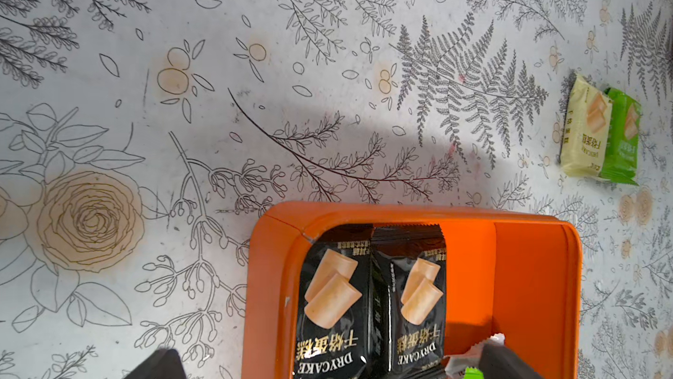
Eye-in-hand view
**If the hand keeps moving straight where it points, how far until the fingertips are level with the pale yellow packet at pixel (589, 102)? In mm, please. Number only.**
207

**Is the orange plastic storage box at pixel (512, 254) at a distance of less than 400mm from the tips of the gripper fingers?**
yes

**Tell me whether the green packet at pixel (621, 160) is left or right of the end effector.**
right

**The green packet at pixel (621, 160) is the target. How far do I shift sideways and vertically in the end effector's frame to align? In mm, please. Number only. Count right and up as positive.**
[274, -33]

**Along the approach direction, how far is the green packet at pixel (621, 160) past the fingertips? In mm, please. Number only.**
207

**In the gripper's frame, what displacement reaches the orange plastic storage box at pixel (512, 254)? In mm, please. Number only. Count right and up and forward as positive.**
[136, -63, 120]

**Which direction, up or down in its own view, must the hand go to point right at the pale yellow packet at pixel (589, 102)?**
up

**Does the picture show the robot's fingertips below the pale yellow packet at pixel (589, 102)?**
yes

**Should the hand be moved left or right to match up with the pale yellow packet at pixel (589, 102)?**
right

